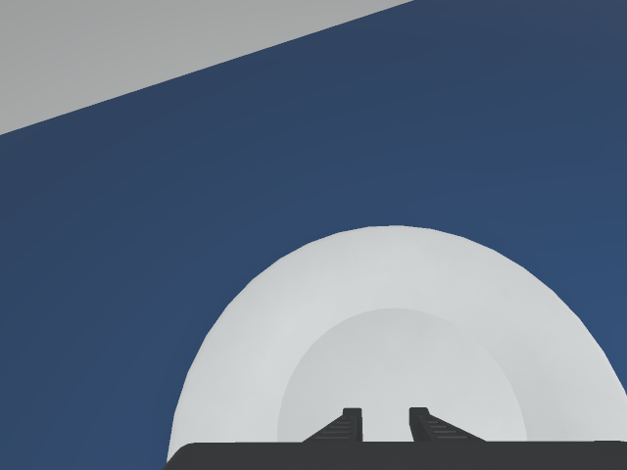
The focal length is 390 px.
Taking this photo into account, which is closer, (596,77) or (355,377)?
(355,377)

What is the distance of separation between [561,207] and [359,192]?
15.8cm

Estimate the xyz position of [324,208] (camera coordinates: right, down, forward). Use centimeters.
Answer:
(0.9, -2.1, 30.3)

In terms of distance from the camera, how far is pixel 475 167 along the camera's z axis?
0.312m

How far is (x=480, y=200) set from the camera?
29.6 cm

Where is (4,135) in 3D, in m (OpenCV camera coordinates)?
(-0.264, -0.086, 0.366)

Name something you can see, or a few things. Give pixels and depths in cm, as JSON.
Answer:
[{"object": "plate", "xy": [400, 349], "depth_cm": 24.0}]

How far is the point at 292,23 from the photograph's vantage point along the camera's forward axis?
154.4 cm

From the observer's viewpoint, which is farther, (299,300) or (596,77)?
(596,77)

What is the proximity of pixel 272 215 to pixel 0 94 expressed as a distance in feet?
5.178

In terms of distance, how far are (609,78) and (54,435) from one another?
1.708ft

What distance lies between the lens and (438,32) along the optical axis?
15.92 inches

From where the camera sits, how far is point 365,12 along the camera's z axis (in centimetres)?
155.5

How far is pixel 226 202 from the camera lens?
1.026 feet

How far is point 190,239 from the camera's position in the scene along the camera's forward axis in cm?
29.8

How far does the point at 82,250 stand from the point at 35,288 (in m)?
0.037

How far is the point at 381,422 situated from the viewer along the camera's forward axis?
221mm
